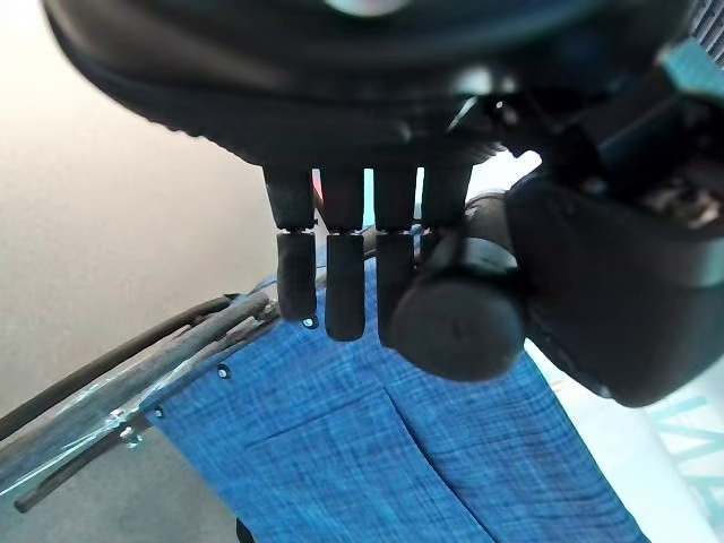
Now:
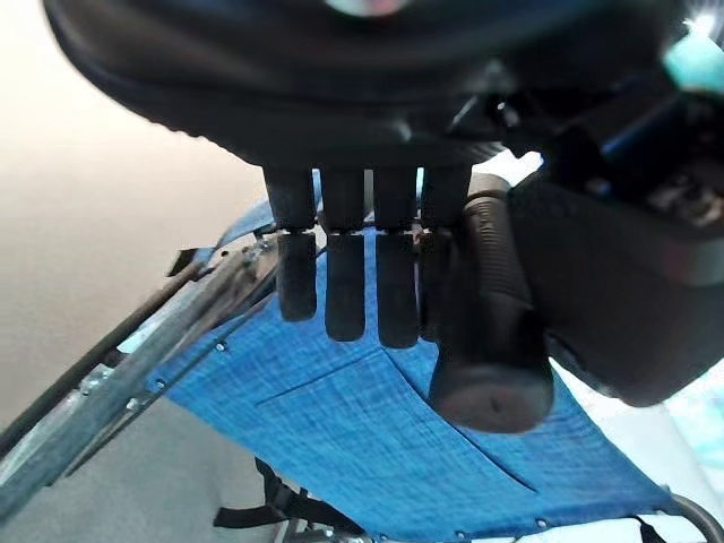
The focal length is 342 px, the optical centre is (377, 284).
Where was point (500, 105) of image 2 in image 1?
on the gripper
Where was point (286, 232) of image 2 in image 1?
on the gripper
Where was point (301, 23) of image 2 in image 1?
on the gripper
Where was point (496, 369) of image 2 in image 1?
on the gripper
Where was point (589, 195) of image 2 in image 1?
on the gripper
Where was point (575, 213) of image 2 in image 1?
on the gripper
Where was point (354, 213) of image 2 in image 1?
on the gripper
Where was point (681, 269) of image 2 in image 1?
on the gripper
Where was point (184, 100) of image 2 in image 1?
on the gripper
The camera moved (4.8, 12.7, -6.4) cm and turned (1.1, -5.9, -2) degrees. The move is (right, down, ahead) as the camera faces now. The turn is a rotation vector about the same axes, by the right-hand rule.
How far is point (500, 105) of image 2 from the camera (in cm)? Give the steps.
In image 1: it moves with the camera, so can't triangulate
Depth by eye ≈ 6.8 cm
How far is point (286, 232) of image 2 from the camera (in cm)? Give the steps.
In image 1: it moves with the camera, so can't triangulate
Depth by eye ≈ 12.0 cm
